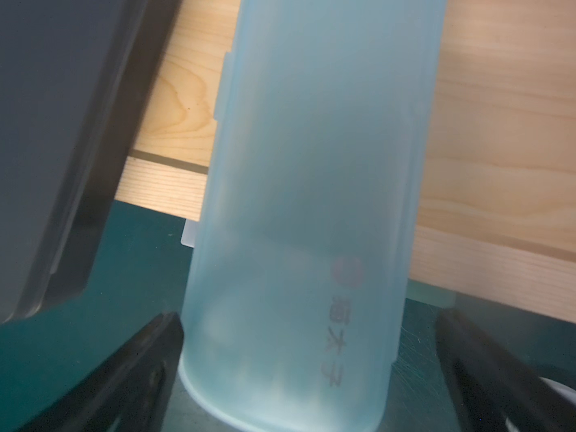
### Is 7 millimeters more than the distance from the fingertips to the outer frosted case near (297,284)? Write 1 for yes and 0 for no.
0

